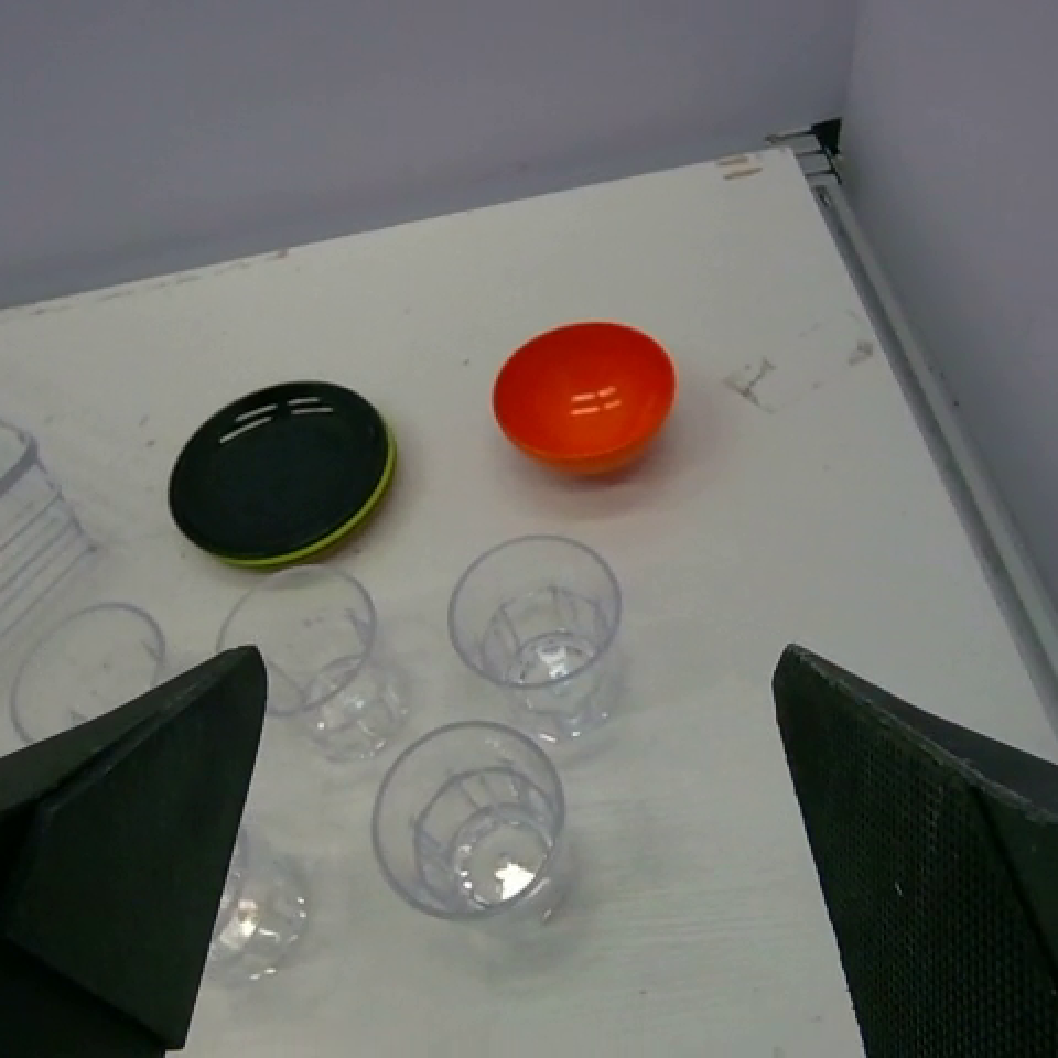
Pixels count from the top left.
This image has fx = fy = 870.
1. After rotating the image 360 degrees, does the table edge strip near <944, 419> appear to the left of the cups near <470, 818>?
No.
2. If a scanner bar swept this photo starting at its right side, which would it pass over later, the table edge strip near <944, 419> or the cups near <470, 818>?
The cups.
